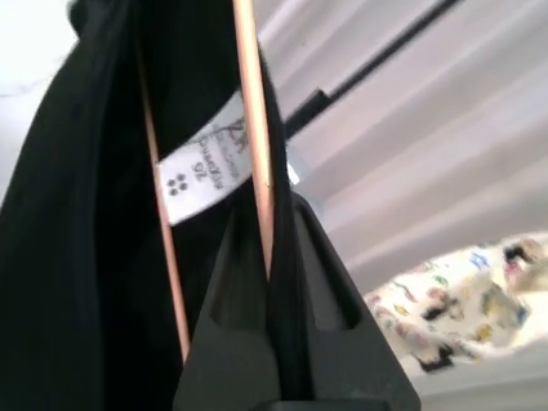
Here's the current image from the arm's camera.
(1) depth from camera for point (488, 101)
1) 59.0 centimetres
2) 114.9 centimetres
Solution: 2
(2) Camera-wise, point (542, 222) or point (343, 240), which is closer?
1) point (542, 222)
2) point (343, 240)
Solution: 1
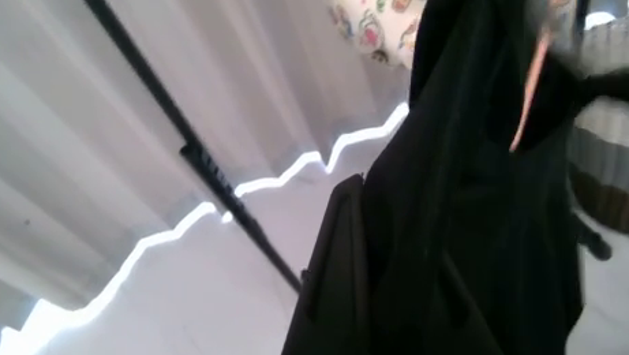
(3) depth from camera for point (11, 269)
1) 59.9 centimetres
2) 546.0 centimetres
3) 261.3 centimetres
4) 125.1 centimetres
Solution: 4
(4) Camera-wise, point (29, 238) or point (246, 201), which is closer?
1) point (29, 238)
2) point (246, 201)
Solution: 1
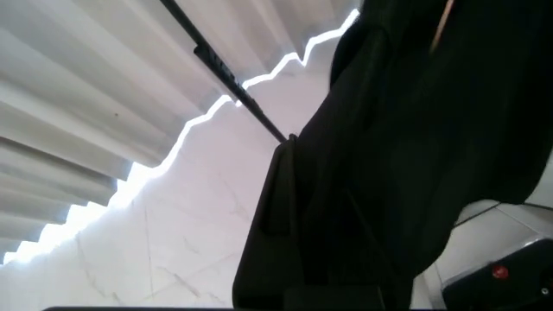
(5) depth from camera for point (177, 194)
1) 139.6 centimetres
2) 97.6 centimetres
3) 199.7 centimetres
Solution: 1
(6) Camera-wise, point (154, 47) or point (282, 47), which is closer?
1) point (282, 47)
2) point (154, 47)
Solution: 2
